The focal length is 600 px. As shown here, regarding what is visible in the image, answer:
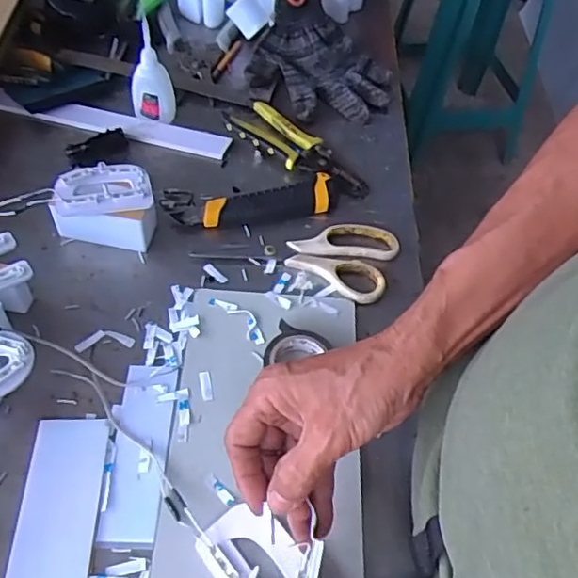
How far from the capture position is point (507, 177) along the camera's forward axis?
1822 millimetres

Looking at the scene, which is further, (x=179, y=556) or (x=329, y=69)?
(x=329, y=69)

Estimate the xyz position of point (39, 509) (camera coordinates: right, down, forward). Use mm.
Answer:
(-170, 150, 409)

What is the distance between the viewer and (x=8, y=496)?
0.41m

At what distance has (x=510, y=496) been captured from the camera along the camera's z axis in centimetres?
24.7

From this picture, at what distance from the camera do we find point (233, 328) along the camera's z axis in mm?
504

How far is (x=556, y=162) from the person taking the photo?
0.35m

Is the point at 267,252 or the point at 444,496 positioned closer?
the point at 444,496

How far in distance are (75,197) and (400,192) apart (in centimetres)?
31.5

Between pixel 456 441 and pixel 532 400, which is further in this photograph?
pixel 456 441

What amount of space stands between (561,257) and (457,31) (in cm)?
144.1

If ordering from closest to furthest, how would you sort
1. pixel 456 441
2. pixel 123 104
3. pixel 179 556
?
1. pixel 456 441
2. pixel 179 556
3. pixel 123 104

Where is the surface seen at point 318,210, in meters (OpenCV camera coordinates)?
(0.029, -0.078, 0.598)

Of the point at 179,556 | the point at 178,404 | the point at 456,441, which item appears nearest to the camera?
the point at 456,441

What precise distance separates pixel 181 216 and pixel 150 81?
0.517 ft

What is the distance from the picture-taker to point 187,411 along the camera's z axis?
1.497ft

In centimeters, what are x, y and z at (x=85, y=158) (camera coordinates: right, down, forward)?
(-20.3, -13.0, 60.0)

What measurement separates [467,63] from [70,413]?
1875 mm

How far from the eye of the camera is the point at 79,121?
641 mm

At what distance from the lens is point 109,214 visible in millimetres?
522

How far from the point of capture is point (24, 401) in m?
0.46

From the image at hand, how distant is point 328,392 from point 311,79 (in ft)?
1.58

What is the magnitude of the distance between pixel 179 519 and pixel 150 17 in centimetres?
61.3
